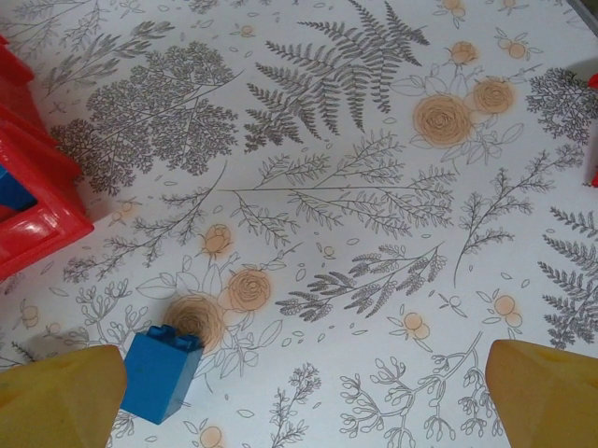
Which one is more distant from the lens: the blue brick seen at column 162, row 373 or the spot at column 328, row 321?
the spot at column 328, row 321
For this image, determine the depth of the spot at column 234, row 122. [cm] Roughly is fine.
26 centimeters
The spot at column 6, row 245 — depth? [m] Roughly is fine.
0.20 meters
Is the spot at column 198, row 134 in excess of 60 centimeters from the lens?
no
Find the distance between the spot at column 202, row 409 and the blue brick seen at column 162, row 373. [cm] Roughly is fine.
4 centimeters
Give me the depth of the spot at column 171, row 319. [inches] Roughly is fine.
9 inches
